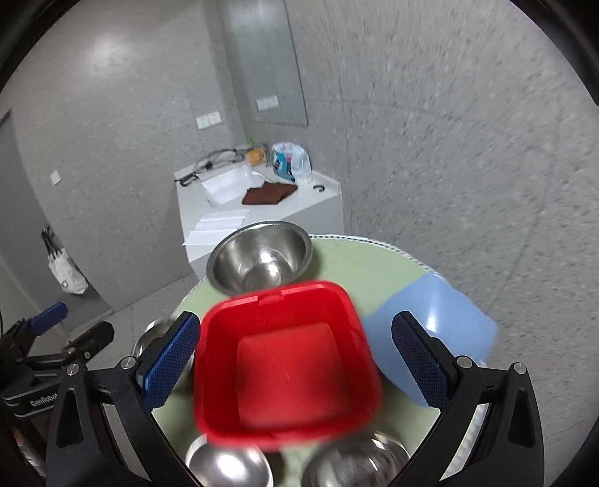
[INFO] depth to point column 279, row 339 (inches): 13.9
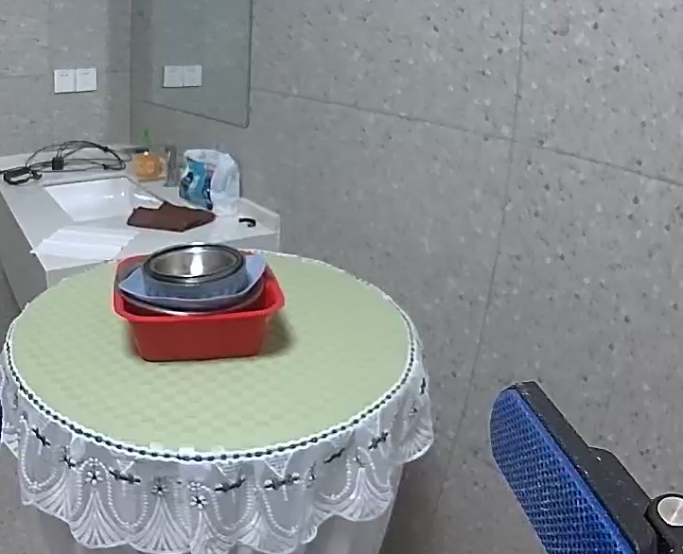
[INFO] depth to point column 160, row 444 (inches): 22.4
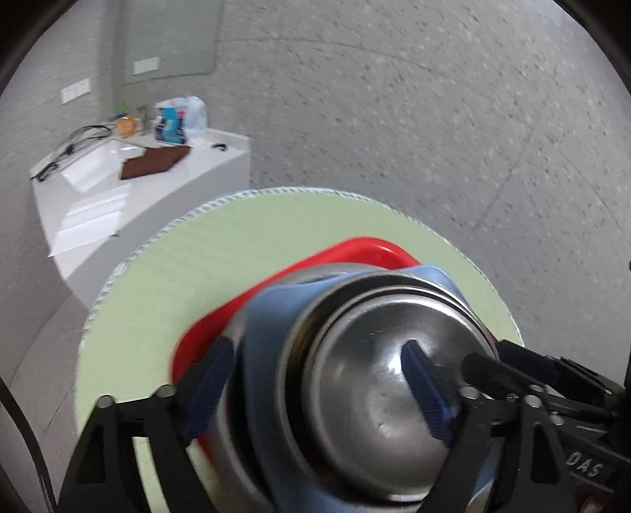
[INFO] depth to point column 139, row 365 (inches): 8.2
